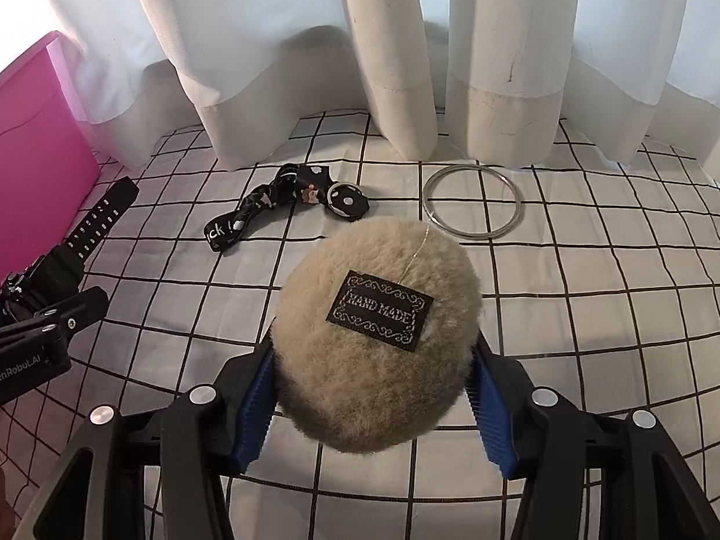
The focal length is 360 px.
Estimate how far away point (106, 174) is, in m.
0.329
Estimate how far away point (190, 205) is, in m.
0.276
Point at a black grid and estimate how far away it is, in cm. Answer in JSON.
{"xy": [655, 287], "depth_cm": 19.1}
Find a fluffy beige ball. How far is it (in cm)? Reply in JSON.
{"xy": [359, 394], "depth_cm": 9.0}
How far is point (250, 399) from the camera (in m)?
0.078
